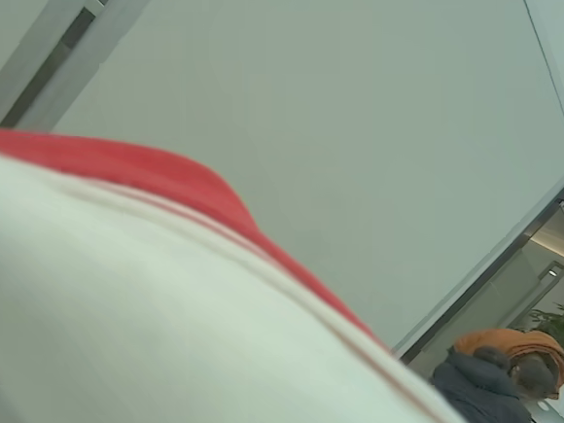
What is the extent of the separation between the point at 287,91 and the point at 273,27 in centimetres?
9.9

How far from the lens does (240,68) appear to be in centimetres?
68.5

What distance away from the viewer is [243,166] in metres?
0.77

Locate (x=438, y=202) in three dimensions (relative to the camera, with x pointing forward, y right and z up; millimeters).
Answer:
(1099, 323, 17)

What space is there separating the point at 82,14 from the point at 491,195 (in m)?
0.98

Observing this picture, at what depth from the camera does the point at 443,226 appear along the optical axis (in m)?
1.16

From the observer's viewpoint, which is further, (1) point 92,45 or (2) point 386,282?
(2) point 386,282

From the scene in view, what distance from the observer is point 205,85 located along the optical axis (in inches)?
26.24

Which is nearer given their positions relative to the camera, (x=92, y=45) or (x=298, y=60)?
(x=92, y=45)

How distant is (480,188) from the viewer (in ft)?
3.80

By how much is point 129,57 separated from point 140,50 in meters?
0.02

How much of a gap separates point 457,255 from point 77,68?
3.287 ft

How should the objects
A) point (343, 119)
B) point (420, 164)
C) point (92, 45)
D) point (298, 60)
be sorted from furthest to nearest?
point (420, 164), point (343, 119), point (298, 60), point (92, 45)

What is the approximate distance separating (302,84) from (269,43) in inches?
3.61

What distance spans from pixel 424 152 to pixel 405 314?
1.545ft

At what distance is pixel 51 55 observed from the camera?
0.54m

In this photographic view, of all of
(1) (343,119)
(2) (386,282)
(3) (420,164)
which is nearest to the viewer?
(1) (343,119)

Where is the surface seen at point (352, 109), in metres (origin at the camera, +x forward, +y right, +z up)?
(0.835, 0.112, 0.167)

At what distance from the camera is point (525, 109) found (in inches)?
43.00

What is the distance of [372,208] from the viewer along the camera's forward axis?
99.3cm

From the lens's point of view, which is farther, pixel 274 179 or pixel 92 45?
pixel 274 179

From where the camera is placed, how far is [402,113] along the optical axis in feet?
2.97

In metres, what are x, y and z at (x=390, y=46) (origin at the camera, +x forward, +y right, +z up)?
(0.813, 0.166, 0.260)
